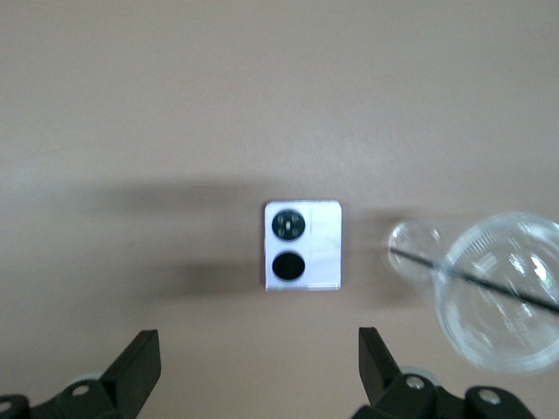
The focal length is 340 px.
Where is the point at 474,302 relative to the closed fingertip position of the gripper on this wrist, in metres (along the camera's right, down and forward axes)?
(0.130, -0.003, 0.044)

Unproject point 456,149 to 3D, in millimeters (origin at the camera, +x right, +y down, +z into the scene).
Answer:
(174, -61, 334)

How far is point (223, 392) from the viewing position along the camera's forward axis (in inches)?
13.60

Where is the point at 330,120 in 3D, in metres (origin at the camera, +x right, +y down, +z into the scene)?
(0.047, -0.087, 0.327)

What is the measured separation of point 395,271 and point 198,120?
9.65 inches

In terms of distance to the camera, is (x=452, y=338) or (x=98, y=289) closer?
(x=452, y=338)

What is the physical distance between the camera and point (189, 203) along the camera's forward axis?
328 mm

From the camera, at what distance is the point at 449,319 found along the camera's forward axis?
8.03 inches

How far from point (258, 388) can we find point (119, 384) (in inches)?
10.49

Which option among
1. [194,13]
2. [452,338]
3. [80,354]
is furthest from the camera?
[80,354]

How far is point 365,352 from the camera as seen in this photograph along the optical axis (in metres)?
0.135

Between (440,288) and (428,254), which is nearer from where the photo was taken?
(440,288)

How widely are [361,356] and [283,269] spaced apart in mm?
185

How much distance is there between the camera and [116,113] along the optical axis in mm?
318

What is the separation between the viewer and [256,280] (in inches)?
13.29

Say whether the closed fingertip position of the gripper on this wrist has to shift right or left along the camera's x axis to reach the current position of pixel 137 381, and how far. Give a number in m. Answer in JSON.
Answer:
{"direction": "left", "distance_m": 0.043}

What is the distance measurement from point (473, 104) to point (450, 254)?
8.01 inches

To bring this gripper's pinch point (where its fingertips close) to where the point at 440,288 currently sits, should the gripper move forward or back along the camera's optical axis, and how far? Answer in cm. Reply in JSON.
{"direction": "forward", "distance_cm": 4.2}

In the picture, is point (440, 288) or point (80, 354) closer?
point (440, 288)

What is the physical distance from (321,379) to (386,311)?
9.8 cm

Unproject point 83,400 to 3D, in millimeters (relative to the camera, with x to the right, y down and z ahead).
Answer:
(-58, 56, 98)

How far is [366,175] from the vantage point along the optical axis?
1.093 ft

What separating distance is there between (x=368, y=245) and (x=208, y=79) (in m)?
0.224

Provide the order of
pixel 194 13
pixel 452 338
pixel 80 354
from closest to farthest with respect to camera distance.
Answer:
1. pixel 452 338
2. pixel 194 13
3. pixel 80 354

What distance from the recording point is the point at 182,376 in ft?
1.122

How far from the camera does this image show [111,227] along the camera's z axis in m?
0.326

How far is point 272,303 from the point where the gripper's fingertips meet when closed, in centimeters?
17.9
